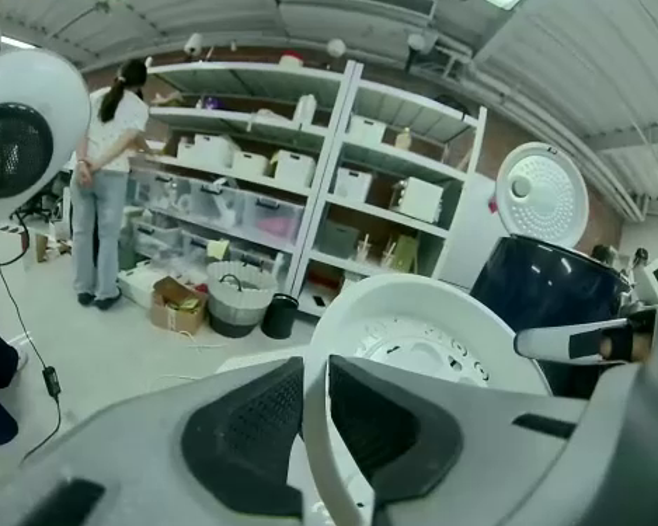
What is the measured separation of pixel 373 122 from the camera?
1220 mm

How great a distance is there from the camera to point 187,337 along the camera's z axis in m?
1.025

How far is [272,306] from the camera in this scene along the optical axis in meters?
1.286

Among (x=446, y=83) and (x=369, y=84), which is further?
(x=446, y=83)

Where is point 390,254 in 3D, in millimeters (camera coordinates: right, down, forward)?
(455, -60, 1544)

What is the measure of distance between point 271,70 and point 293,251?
1.313m

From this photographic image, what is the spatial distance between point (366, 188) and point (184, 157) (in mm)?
1464

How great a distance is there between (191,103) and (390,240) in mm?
2483

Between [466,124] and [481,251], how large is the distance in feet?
3.009

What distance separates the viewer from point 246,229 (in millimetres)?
1382

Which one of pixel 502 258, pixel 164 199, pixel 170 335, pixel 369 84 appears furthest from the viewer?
pixel 164 199

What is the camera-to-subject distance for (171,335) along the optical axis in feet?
3.214

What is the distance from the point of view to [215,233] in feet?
4.763

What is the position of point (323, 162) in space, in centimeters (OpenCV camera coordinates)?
(-2.8, -64.5, 126.9)

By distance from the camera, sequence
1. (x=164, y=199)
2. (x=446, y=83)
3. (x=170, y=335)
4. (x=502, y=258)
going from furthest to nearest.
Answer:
(x=446, y=83) > (x=164, y=199) > (x=170, y=335) > (x=502, y=258)

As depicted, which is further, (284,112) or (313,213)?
(284,112)

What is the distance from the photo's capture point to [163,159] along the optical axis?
128.5cm

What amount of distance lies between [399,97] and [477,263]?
129.1 centimetres

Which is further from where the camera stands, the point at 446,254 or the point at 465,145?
the point at 465,145

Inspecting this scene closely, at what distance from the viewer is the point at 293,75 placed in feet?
3.784

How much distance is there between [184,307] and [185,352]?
293 millimetres

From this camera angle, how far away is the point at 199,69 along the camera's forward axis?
3.650 ft

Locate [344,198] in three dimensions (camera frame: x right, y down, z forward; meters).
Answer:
(0.105, -0.424, 1.358)
